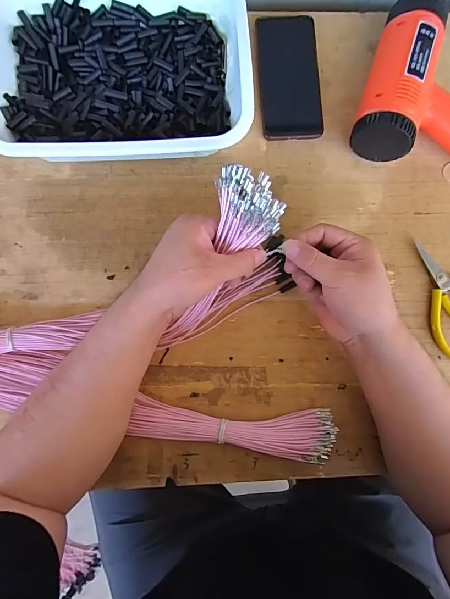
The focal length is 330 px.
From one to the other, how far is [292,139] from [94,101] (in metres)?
0.243

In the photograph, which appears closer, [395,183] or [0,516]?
[0,516]

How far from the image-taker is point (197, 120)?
39.6 centimetres

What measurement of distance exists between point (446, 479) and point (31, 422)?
0.396 m

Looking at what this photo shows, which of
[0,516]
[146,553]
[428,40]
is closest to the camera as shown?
[0,516]

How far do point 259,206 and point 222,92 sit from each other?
20.4cm

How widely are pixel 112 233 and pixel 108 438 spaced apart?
235 mm

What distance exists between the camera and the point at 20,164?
1.341 ft

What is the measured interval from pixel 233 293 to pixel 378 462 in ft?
0.859

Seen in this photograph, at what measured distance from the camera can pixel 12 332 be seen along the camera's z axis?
36.6cm

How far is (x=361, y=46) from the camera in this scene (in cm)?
44.1

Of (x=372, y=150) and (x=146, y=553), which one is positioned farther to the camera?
(x=146, y=553)

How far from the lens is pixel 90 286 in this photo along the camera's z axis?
1.307 ft

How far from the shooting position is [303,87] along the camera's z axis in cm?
42.9

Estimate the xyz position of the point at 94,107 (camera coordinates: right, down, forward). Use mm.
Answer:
(-152, -224, 387)

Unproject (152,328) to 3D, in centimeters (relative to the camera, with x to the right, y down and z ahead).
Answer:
(-7.0, 2.8, 31.6)

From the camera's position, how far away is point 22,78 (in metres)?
0.388

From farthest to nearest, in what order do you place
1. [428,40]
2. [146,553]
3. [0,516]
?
[146,553] > [428,40] > [0,516]

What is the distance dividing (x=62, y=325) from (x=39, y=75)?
296 mm

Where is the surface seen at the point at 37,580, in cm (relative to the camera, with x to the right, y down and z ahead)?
(-15.4, 23.1, 27.3)

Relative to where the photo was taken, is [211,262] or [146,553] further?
[146,553]

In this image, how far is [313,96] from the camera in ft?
1.402

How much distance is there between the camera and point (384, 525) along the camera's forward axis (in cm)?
45.2
